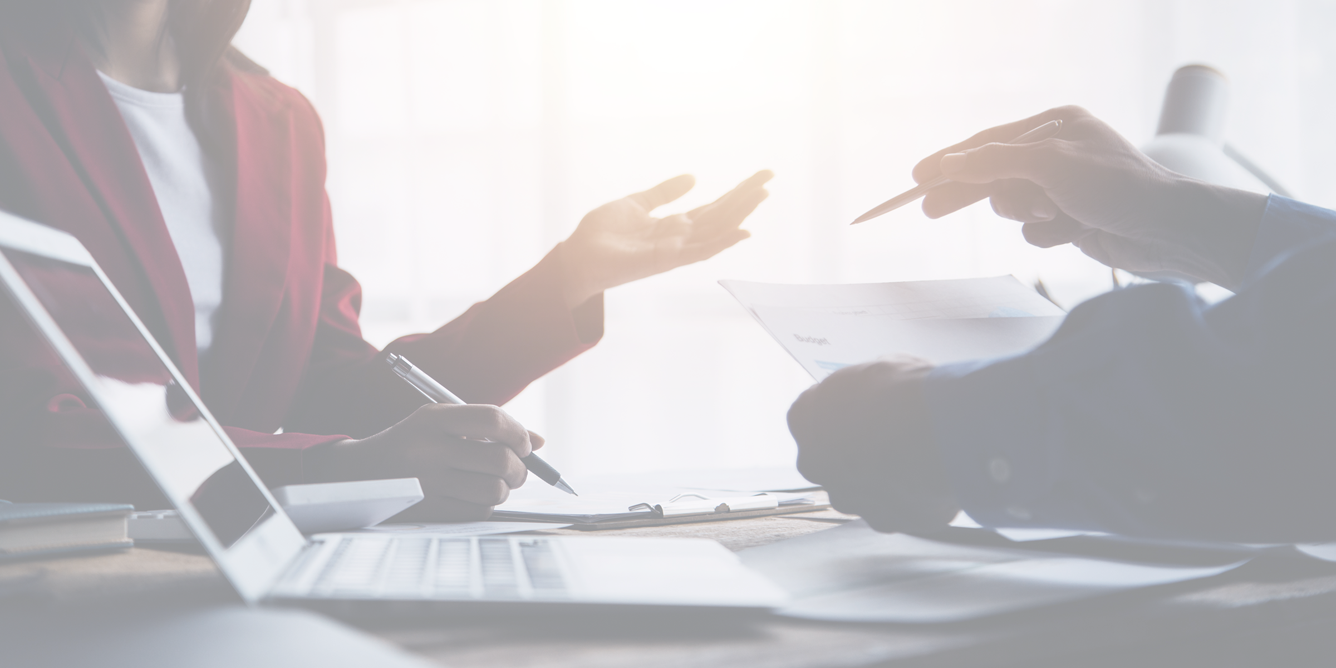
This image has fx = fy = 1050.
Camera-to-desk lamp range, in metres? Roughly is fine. 0.72
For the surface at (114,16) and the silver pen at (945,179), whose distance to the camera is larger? surface at (114,16)
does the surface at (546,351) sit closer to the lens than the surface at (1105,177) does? no
